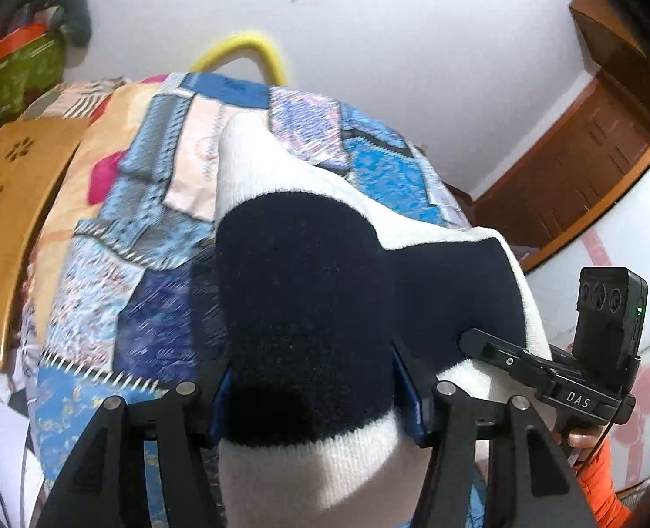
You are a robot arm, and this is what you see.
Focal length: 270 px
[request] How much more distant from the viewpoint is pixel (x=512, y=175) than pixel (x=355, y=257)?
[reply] 1676 millimeters.
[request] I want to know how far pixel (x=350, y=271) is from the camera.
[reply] 107 millimeters.
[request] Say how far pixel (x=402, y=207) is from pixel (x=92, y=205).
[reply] 551 millimeters.
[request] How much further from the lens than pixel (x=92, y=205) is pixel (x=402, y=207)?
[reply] 273 millimeters.
